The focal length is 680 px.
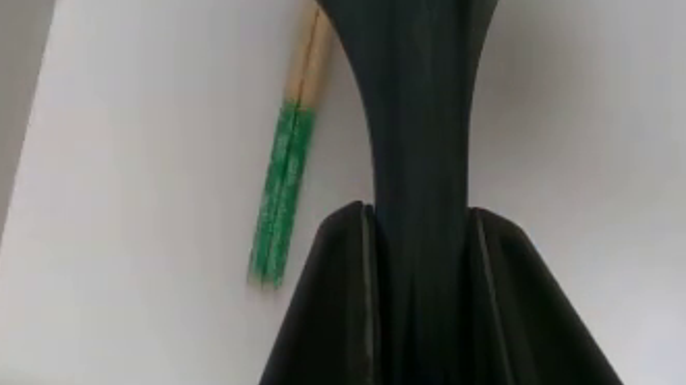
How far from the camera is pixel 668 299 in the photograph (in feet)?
0.860

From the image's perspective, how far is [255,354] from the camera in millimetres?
281

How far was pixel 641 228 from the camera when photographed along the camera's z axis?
0.865 feet

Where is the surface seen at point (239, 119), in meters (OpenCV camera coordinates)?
(-0.042, -0.029, 0.280)

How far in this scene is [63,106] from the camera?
28.4 cm

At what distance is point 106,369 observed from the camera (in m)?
0.289

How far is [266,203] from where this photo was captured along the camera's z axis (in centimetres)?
27.2

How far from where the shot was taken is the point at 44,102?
0.933 feet

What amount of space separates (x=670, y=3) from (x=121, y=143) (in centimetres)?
22.4

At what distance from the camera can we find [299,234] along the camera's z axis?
0.272 m

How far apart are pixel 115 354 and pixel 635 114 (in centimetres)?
23.7

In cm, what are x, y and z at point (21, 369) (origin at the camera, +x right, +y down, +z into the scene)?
(-13.9, 7.7, 29.1)

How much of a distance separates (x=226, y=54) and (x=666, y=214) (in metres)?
0.187

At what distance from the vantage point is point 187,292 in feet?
0.936

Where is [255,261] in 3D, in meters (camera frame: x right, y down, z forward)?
(-0.035, 0.029, 0.276)

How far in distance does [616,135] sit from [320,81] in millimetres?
119

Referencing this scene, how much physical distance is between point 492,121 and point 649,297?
0.095 m

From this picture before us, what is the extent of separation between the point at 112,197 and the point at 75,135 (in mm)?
29
